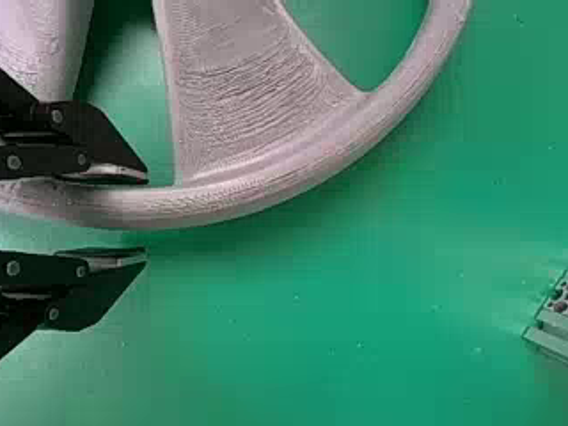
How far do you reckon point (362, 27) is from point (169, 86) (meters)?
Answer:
0.102
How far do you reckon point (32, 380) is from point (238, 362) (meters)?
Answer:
0.094
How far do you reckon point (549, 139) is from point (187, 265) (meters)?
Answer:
0.210
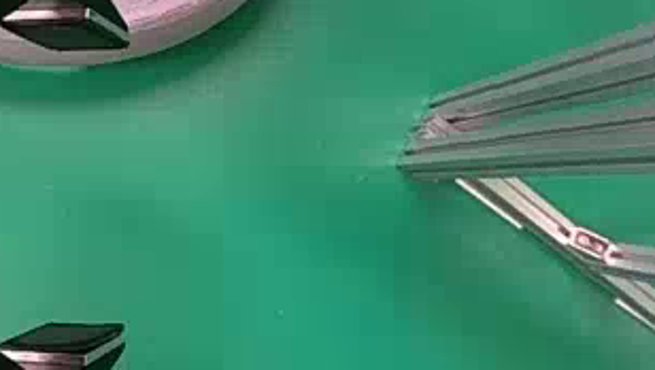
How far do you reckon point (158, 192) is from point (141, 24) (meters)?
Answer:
0.093
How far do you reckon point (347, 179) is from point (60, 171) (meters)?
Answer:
0.168
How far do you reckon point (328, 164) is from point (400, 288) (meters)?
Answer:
0.102
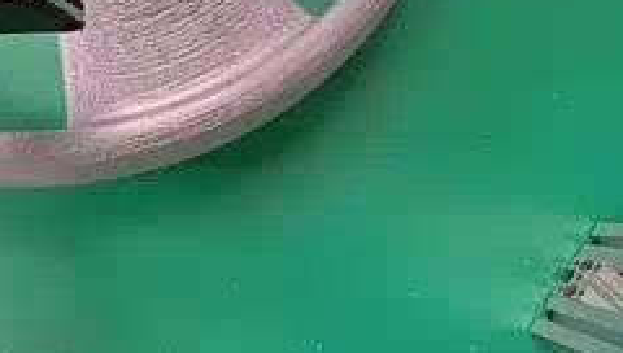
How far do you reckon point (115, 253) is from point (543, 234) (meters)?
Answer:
0.181
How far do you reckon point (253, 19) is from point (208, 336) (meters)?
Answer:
0.121
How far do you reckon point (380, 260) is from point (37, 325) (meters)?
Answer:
0.131
